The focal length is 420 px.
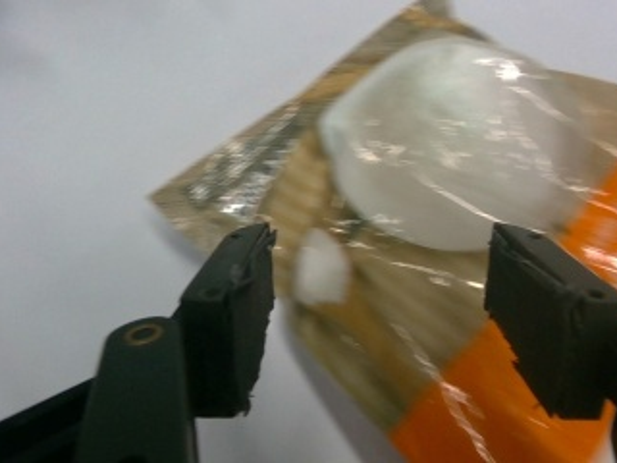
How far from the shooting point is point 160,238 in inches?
6.32

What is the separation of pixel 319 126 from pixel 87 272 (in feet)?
0.322

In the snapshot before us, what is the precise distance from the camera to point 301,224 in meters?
0.137

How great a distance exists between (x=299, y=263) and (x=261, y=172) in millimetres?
35

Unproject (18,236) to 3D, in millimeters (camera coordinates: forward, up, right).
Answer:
(164, -2, -107)

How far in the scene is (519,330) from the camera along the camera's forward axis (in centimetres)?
7.8

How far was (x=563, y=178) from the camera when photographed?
0.126 metres

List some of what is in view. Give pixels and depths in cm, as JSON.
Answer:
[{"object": "bag", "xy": [475, 222], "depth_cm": 12.7}]

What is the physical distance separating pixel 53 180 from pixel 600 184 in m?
0.198

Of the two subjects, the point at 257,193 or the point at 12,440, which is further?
the point at 257,193

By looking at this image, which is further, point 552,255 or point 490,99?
point 490,99

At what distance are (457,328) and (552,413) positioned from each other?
4.4cm

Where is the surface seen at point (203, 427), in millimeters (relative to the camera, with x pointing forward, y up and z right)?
(135, -62, -33)

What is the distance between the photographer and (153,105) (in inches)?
7.26

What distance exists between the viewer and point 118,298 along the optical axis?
6.02 inches

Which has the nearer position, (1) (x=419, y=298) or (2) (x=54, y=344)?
(1) (x=419, y=298)

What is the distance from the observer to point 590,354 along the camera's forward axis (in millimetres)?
63

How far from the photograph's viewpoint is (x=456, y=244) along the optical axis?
0.415ft
